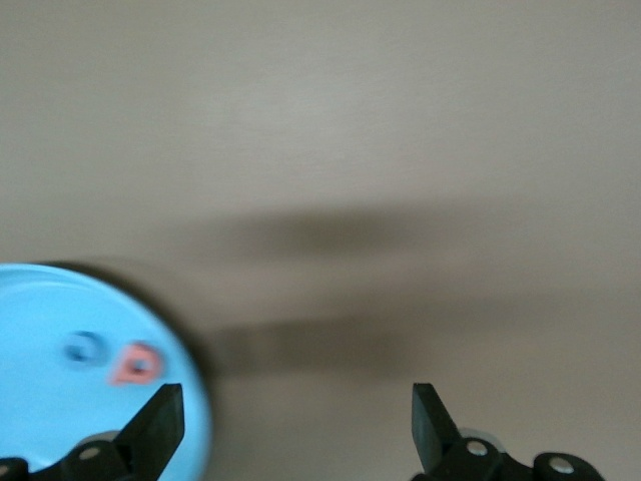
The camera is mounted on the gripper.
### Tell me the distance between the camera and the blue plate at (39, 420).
253 mm.

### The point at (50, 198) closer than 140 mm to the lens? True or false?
False.

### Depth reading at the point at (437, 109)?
228 mm.

